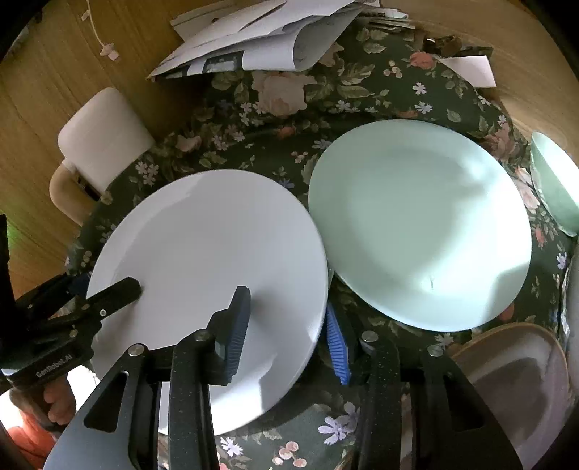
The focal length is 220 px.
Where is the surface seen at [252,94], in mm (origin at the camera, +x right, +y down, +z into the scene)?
(-30, -138, 180)

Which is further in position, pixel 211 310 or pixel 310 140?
pixel 310 140

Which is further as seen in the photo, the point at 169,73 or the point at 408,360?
the point at 169,73

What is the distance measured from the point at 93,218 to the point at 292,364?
201 millimetres

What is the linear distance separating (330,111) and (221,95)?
11.1cm

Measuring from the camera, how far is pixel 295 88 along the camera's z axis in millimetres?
160

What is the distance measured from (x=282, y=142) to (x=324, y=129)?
0.148 feet

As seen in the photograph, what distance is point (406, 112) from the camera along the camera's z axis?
5.87 inches

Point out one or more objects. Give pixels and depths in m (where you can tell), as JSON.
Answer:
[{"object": "green bowl", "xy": [553, 180]}, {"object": "beige handle", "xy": [65, 191]}, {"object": "pale green plate", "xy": [424, 223], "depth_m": 0.135}, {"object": "beige container", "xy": [514, 379]}, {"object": "white plate", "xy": [212, 268], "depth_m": 0.149}]

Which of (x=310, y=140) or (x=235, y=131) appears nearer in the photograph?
(x=310, y=140)

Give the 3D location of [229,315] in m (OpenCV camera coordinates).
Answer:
(-0.023, 0.032, 0.090)

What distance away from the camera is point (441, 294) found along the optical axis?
107 millimetres

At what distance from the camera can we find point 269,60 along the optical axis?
0.10 meters

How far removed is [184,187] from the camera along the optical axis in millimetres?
180

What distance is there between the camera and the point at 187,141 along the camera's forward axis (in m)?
0.21

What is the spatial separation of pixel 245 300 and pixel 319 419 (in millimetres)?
76

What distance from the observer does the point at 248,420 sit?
0.258 feet

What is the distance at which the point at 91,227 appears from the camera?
0.15 metres
